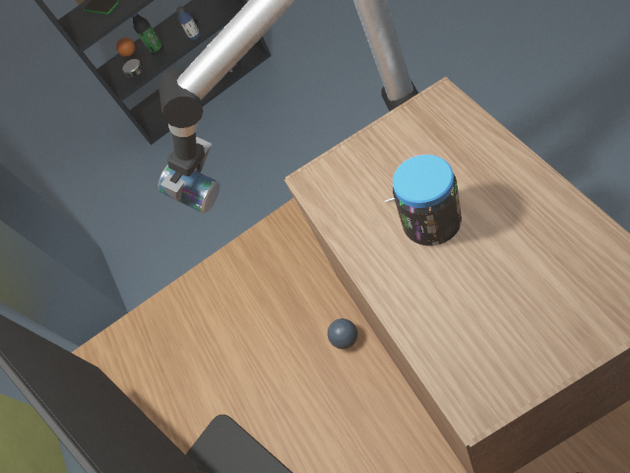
Q: Give me the depth of the can at (194, 189). (Unit: centimetres) Digits only.
A: 112.1
Q: Which one is less deep in the scene, the jar at (427, 199) or the ball at (342, 333)?
A: jar
Q: Could you estimate how much farther the spot at (425, 438) is from the camera than the spot at (79, 415) (centimetres)? Digits only.
A: 29.2
Q: How much farther than the spot at (572, 188) is the spot at (621, 400) from the camera (centimetres)? Digits only.
A: 12.9
Q: camera to the spot at (448, 95) longer than camera to the spot at (236, 325)? True or false?
A: False
Q: Say the depth of the spot at (619, 22). (Unit: centimetres) Digits only.
A: 213.2
Q: distance from the jar at (427, 199) to the can at (194, 189) (centimetres)? Digits only.
A: 60.1
